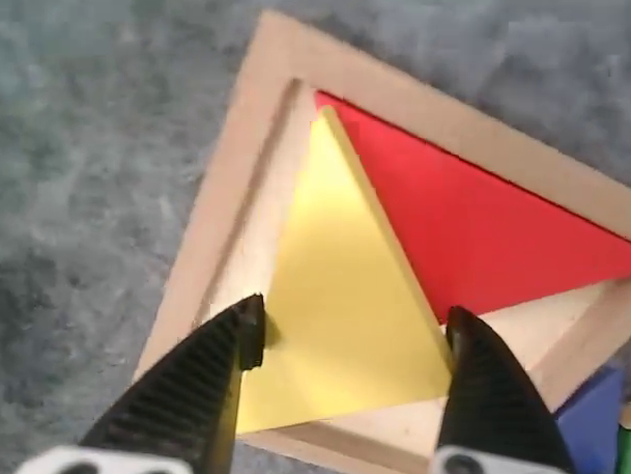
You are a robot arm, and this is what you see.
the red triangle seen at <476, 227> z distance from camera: 11.5 cm
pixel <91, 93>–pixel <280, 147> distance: 4.6 cm
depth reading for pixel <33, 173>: 12.0 cm
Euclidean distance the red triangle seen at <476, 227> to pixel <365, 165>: 3.2 cm
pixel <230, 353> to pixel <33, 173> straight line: 7.1 cm
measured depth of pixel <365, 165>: 10.8 cm
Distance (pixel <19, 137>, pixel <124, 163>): 2.6 cm
